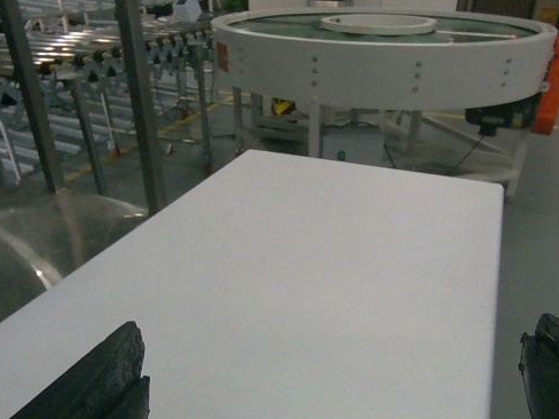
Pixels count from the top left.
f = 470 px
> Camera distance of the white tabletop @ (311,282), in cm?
approx. 56.3 cm
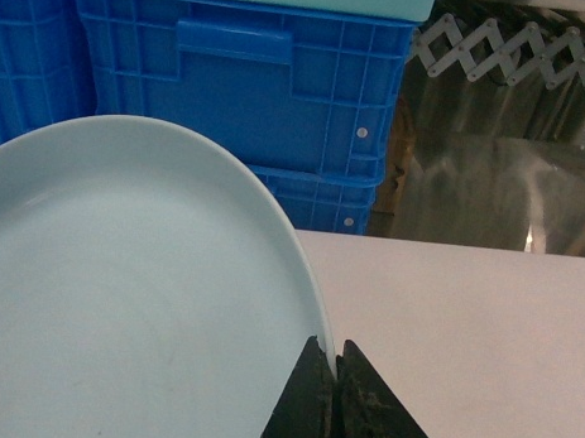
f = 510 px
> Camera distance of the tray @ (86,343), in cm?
approx. 14.0 cm
